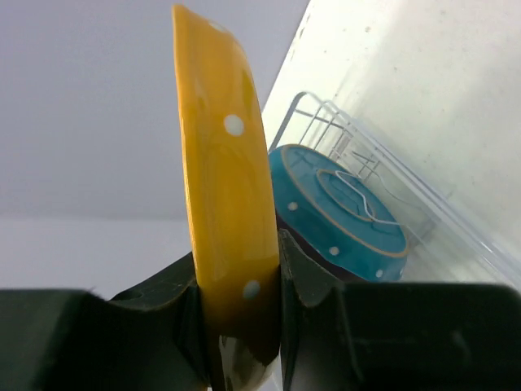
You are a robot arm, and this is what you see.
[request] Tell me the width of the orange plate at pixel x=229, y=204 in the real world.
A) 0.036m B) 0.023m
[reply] B) 0.023m
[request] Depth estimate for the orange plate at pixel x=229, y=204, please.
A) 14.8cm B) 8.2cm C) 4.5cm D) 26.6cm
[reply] B) 8.2cm
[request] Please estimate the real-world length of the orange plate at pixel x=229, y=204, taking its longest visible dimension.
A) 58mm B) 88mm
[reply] B) 88mm
